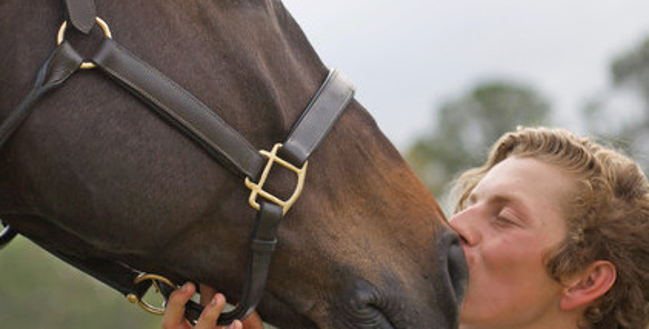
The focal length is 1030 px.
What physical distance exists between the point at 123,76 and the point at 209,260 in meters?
0.50

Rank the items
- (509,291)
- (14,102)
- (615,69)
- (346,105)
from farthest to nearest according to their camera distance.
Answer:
(615,69), (509,291), (346,105), (14,102)

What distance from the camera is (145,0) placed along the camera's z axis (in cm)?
235

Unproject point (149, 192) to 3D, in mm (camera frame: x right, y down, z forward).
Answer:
(-398, 65, 2330)

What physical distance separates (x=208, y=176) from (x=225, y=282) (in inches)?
11.3

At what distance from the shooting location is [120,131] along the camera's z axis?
90.6 inches

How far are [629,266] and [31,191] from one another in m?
2.06

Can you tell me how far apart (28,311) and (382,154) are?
46.2m

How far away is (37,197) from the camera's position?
2344 millimetres

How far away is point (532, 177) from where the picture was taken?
352 cm

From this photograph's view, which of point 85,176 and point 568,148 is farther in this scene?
point 568,148

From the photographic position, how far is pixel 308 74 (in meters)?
2.62

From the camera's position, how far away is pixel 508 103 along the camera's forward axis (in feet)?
127

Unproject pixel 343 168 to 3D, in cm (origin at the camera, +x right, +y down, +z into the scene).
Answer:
(5, 1, 259)

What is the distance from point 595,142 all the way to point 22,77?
231 cm

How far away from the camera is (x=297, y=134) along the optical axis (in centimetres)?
250

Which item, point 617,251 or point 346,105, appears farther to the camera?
point 617,251

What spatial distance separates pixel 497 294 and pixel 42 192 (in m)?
1.63

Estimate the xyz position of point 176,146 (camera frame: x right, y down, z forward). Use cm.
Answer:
(-34, -4, 235)

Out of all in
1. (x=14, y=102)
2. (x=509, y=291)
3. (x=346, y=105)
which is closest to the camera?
(x=14, y=102)

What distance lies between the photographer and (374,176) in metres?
2.62

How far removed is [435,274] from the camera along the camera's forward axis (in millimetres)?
2612
